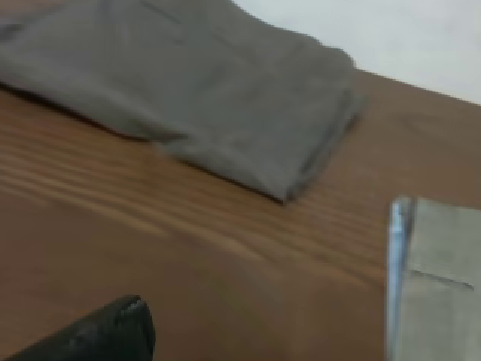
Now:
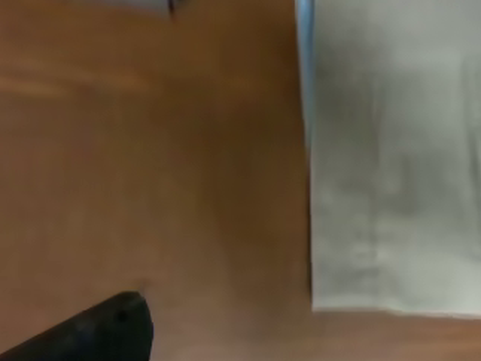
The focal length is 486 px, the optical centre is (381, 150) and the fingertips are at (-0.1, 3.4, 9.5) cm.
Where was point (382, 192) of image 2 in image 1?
out of view
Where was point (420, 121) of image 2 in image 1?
out of view
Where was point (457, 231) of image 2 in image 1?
out of view
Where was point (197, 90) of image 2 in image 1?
[291, 265]
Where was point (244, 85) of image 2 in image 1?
[332, 274]
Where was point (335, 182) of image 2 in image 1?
out of view
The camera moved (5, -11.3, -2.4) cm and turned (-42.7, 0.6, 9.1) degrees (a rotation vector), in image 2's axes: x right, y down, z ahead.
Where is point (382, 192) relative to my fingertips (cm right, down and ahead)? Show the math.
Match in image 1: out of view, so can't triangulate
Estimated depth ≈ 31.5 cm
Right of the camera = (x − centre x) × depth / focal length = (382 − 381) × 31.5 / 486 = 0.1 cm
Down from the camera = (y − centre y) × depth / focal length = (192 − 150) × 31.5 / 486 = 2.7 cm
From the fingertips = (right, down, depth) − fingertips = (0.1, 2.7, 31.5) − (-0.1, 3.4, 9.5) = (0.2, -0.7, 22.0) cm
Between the fingers? no
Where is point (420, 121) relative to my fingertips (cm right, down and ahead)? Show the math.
Match in image 1: out of view, so can't triangulate
Estimated depth ≈ 33.5 cm
Right of the camera = (x − centre x) × depth / focal length = (420 − 381) × 33.5 / 486 = 2.7 cm
Down from the camera = (y − centre y) × depth / focal length = (121 − 150) × 33.5 / 486 = -2.0 cm
From the fingertips = (right, down, depth) − fingertips = (2.7, -2.0, 33.5) − (-0.1, 3.4, 9.5) = (2.8, -5.4, 24.0) cm
Between the fingers? no
